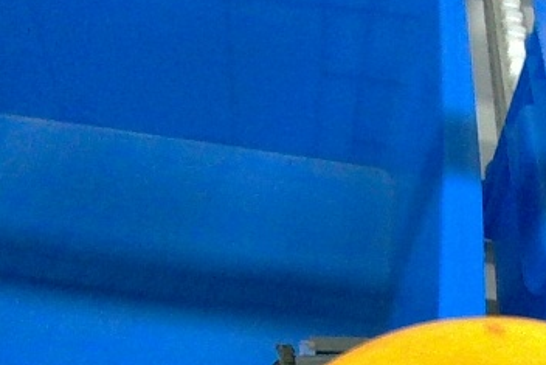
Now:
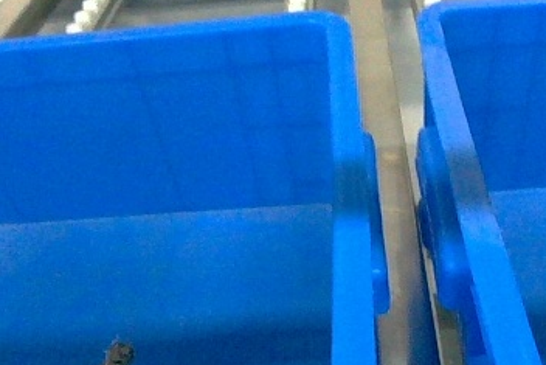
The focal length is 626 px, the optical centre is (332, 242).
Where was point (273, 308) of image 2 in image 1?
[313, 261]
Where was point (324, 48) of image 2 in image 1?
[429, 5]
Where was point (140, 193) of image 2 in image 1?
[194, 116]
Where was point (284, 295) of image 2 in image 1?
[326, 251]
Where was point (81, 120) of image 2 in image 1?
[155, 25]
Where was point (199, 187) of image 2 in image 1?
[257, 123]
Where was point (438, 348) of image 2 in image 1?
hidden
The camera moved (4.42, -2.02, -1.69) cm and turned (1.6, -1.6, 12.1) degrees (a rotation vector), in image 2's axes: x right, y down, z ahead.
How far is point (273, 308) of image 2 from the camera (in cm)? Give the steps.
Same point in image 1: (313, 261)
Lens distortion: small
With the camera's turn undone = (313, 261) rotated by (-1.6, 1.6, -12.1) degrees = (337, 280)
Parallax in x = 337 - 273 = 64 px
Pixels from centre = 337 - 332 = 5 px
Depth = (focal length × move right - pixels from centre × move ahead) / parallax = (626 × 4.42 - 5 × (-1.69)) / 64 = (2766.92 - (-8.45)) / 64 = 2775.37 / 64 = 43.4 cm
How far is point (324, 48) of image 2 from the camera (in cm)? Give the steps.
Same point in image 1: (429, 5)
Lens distortion: small
With the camera's turn undone = (429, 5) rotated by (-1.6, 1.6, -12.1) degrees = (396, 7)
Parallax in x = 396 - 324 = 72 px
Pixels from centre = 396 - 332 = 64 px
Depth = (focal length × move right - pixels from centre × move ahead) / parallax = (626 × 4.42 - 64 × (-1.69)) / 72 = (2766.92 - (-108.16)) / 72 = 2875.08 / 72 = 39.9 cm
